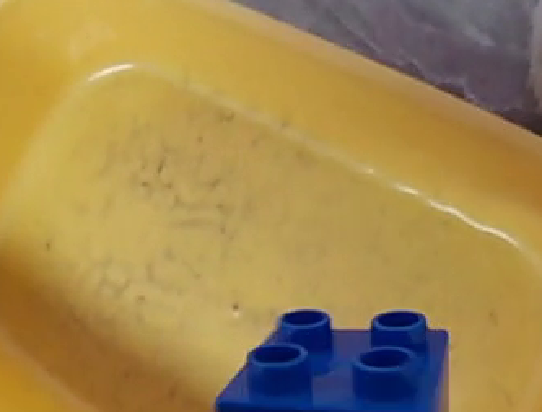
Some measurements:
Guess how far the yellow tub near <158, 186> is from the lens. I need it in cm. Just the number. 26.3
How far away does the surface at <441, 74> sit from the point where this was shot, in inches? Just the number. 9.8
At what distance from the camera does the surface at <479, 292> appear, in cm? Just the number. 22.6
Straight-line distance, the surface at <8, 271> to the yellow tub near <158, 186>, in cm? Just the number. 7.6
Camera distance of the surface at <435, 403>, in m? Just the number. 0.084
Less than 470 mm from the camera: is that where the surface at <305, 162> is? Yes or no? yes
